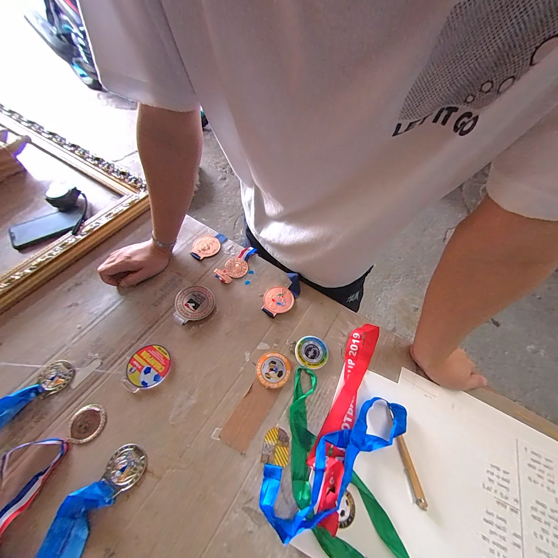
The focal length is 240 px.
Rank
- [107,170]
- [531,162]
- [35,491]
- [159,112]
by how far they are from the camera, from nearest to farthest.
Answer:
[531,162], [159,112], [35,491], [107,170]

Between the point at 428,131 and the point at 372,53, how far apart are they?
8.1 cm

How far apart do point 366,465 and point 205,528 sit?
239mm

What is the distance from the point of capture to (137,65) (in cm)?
23.3

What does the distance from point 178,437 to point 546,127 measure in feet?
1.734

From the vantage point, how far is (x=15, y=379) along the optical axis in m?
0.394

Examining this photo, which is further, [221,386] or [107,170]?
[107,170]

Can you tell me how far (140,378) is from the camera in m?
0.404

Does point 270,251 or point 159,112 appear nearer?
point 159,112

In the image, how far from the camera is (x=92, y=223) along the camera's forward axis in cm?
54.8

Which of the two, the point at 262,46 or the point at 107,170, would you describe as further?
the point at 107,170

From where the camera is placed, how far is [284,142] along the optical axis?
257 mm

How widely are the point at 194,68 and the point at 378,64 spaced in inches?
7.17

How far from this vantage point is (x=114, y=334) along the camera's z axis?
439 mm

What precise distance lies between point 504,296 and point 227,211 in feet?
5.427

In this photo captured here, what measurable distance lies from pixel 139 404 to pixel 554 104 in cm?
56.6

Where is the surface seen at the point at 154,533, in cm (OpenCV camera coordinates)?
(-16.4, 33.5, 31.1)

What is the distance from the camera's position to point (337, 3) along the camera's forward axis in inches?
5.92

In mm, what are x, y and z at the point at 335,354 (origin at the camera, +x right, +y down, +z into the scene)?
(106, 142, 443)

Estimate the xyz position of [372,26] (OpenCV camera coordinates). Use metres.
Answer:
(0.061, -0.164, 0.153)

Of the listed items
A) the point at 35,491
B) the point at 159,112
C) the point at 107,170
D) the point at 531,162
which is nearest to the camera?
the point at 531,162

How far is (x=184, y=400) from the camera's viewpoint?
0.395 m

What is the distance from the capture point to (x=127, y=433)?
365 mm
